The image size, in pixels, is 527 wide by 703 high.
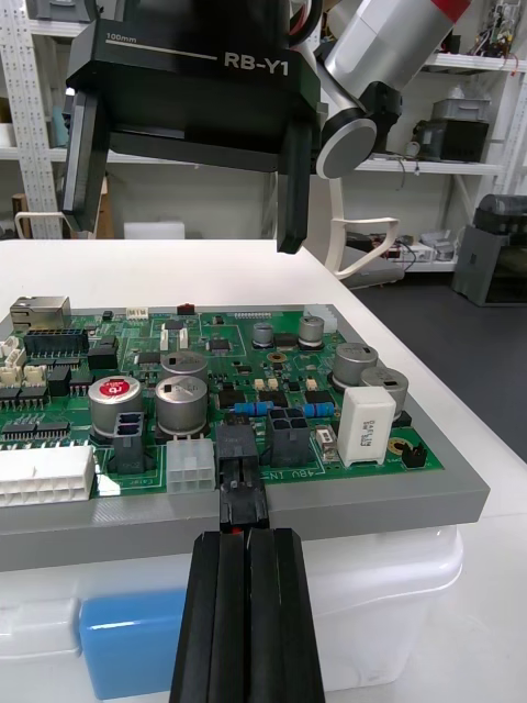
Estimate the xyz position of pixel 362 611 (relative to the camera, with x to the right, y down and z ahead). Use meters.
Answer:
(0.042, 0.107, 0.175)

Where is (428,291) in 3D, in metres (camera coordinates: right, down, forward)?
(1.323, -0.456, 3.368)

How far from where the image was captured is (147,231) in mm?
2642

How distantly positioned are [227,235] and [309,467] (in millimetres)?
2982

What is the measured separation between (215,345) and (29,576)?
0.394 ft

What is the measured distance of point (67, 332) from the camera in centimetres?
20.1

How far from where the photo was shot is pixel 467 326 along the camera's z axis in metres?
2.784

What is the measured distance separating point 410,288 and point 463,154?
1012mm

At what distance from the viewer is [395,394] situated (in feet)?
0.506

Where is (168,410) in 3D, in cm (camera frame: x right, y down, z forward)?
(-3.0, 2.0, 14.4)

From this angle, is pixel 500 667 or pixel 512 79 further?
pixel 512 79

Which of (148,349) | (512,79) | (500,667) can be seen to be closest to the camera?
(148,349)

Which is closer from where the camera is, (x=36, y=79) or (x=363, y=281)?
(x=363, y=281)

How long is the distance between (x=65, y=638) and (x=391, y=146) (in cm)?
342.2

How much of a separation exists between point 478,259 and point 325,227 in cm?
199.9

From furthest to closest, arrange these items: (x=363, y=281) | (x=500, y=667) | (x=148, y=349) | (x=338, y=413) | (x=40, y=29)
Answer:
(x=40, y=29) > (x=363, y=281) > (x=500, y=667) > (x=148, y=349) > (x=338, y=413)

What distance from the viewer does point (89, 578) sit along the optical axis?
0.461 ft

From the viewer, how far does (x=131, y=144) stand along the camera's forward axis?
0.213 m

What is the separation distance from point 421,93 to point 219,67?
340.6 cm

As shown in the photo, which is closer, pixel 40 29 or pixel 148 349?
pixel 148 349

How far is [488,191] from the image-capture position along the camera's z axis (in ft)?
10.395

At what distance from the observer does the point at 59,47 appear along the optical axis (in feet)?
7.950

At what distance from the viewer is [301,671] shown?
0.238 ft
